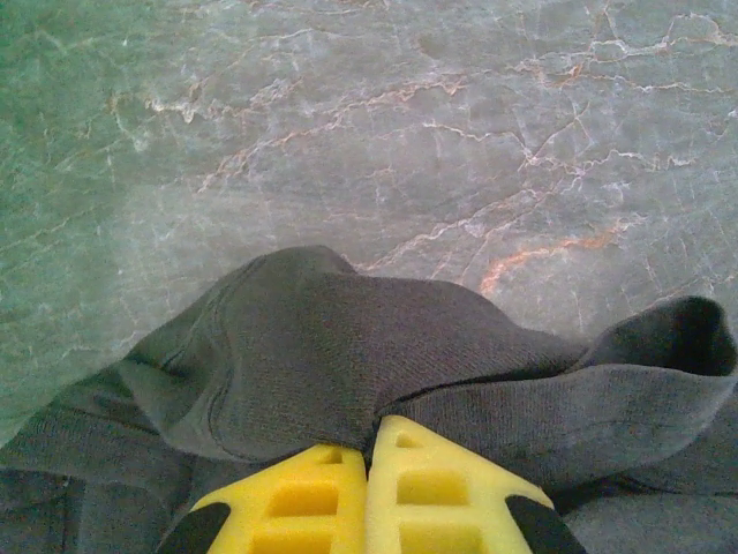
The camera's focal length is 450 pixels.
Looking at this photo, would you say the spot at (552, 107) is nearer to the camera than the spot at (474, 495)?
no
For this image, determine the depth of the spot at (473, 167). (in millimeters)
224
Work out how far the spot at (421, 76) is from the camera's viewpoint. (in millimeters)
221
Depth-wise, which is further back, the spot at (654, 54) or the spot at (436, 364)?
spot at (654, 54)
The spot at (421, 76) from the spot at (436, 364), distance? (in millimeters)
165
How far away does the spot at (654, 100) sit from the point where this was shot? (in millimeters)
239
